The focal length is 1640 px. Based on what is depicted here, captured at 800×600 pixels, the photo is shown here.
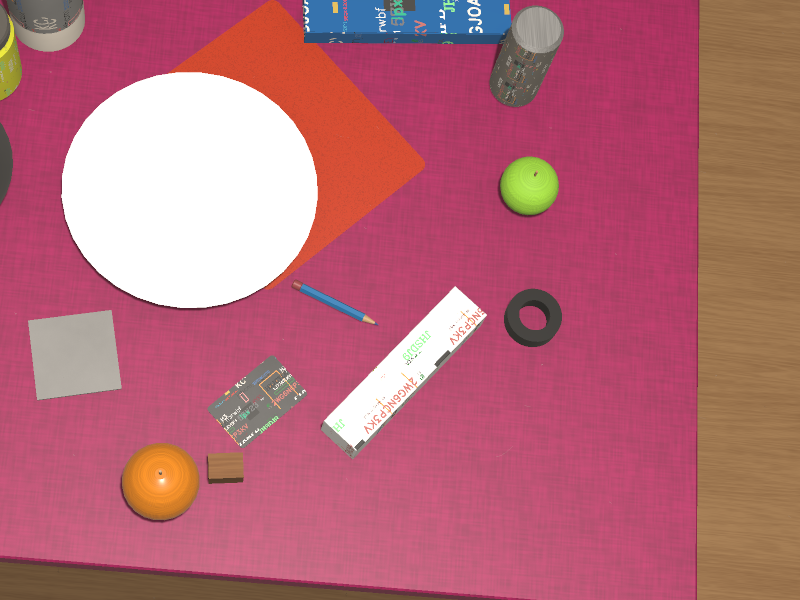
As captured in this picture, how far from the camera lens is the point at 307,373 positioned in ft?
5.362

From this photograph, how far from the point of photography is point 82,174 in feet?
5.425

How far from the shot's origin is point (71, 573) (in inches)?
89.15

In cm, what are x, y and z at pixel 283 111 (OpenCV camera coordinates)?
(-12.0, -19.5, 169.7)

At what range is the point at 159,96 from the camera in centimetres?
169.2

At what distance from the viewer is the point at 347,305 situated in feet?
5.429

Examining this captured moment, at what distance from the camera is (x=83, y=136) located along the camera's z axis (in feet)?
5.454

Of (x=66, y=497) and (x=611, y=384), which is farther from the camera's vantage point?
(x=611, y=384)

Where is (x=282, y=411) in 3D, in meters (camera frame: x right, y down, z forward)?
(-0.116, 0.110, 1.618)

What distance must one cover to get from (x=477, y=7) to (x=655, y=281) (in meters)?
0.350

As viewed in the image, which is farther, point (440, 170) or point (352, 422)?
point (440, 170)

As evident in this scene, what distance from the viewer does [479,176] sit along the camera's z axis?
1.725m

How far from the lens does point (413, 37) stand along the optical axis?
5.743 feet

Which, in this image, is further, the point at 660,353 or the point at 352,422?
the point at 660,353

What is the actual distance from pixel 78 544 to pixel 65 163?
38.2 cm

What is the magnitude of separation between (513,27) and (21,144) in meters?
0.512

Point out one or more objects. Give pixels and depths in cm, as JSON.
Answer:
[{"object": "can", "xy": [526, 55], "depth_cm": 164.2}, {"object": "plate", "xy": [189, 190], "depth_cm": 167.5}]

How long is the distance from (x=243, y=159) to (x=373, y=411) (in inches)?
11.98
